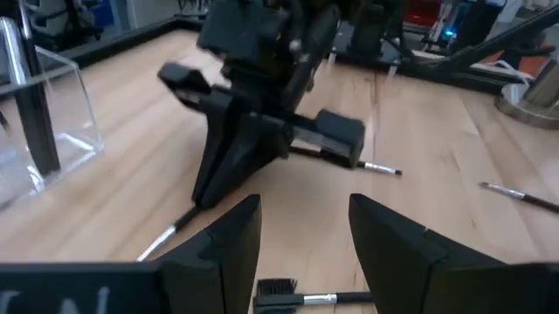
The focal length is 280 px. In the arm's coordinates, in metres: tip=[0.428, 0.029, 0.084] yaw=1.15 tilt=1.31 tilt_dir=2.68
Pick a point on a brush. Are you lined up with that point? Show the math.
Brush: pixel (276, 299)
Going straight down, the gripper lands: below the image
Error right in the image ≈ -0.001 m
Error up in the image ≈ 0.012 m
Image right, in the arm's axes = (cos(yaw), sin(yaw)) = (cos(1.15), sin(1.15)) = (0.408, 0.913)
Image up, in the arm's axes = (-sin(yaw), cos(yaw)) = (-0.913, 0.408)
Move = error right * image right + error up * image up = -0.001 * (0.408, 0.913) + 0.012 * (-0.913, 0.408) = (-0.011, 0.004) m
Target = tip + move = (0.428, 0.029) + (-0.011, 0.004) = (0.417, 0.033) m
Distance to move = sqrt((-0.011)^2 + 0.004^2) = 0.012 m
Lined up (within 0.02 m)? 0.012 < 0.02, so yes
